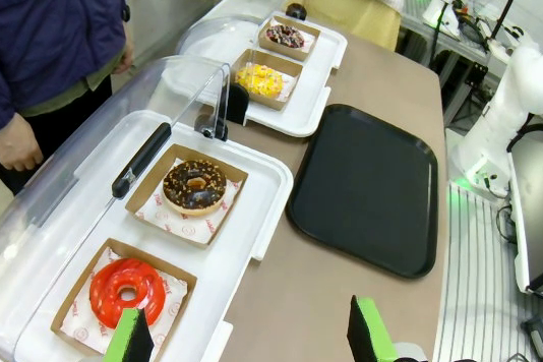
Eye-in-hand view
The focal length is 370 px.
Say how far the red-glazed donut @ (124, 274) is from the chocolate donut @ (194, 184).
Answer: 6.9 in.
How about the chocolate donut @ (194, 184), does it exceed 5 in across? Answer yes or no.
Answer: No.
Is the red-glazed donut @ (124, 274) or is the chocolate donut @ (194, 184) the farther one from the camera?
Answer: The chocolate donut.
